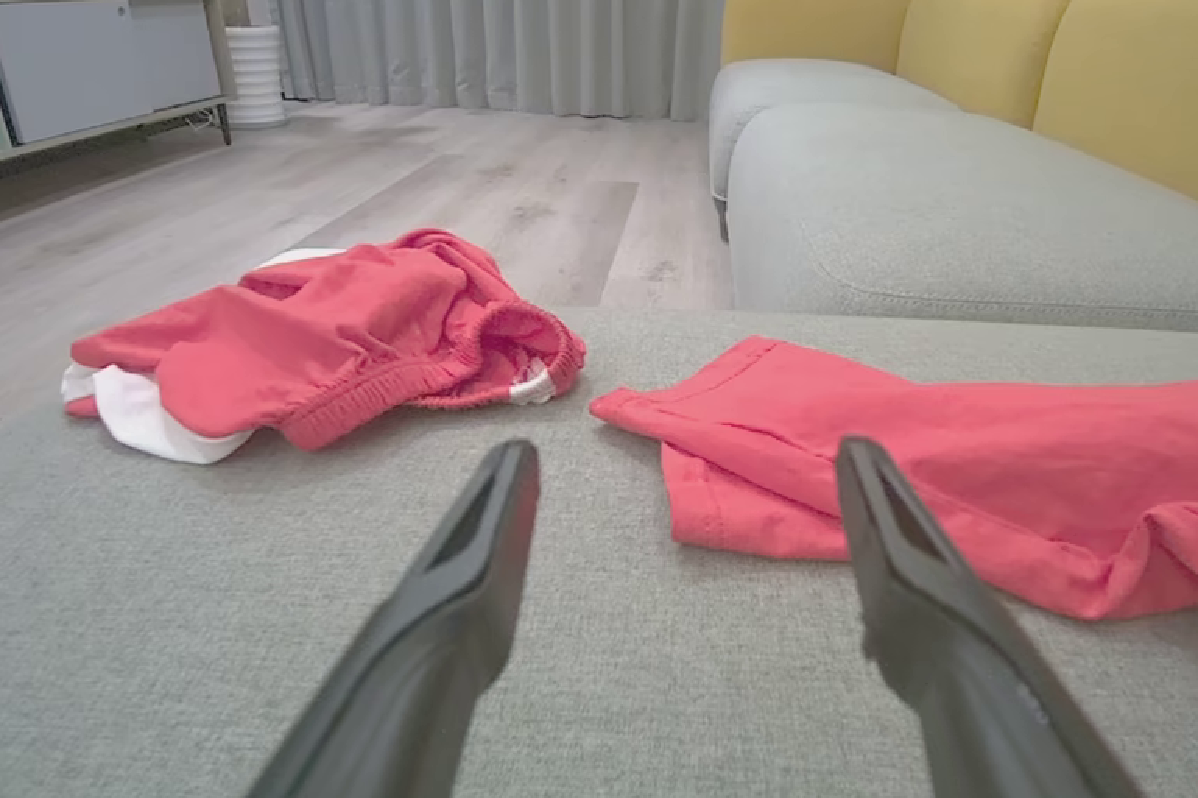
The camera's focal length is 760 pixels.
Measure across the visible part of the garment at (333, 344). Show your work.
Physical size: about 22.1 cm
Edge pixels: (64, 401), (526, 304)
Size in pixels = sqrt((526 - 64)^2 + (401 - 304)^2) = 472 px
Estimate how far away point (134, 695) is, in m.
0.201
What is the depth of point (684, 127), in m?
3.516
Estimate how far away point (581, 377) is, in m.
0.363
